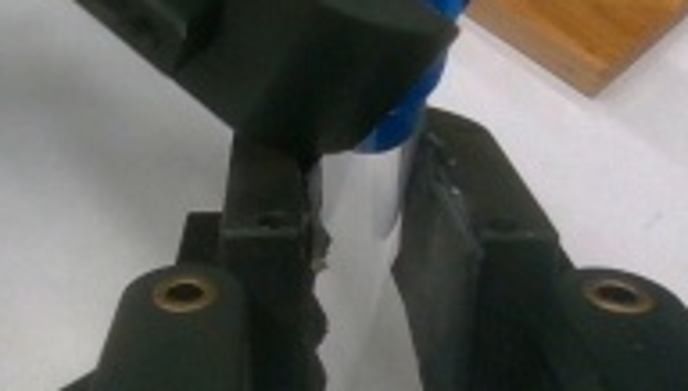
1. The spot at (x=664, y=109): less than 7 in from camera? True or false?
False.
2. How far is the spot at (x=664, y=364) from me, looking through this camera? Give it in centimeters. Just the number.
6.6
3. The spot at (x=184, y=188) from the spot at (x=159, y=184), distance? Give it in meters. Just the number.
0.008
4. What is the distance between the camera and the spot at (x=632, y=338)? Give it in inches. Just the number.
2.7
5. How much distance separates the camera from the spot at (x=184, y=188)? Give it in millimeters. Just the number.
248
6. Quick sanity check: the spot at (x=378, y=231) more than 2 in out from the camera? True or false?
True.
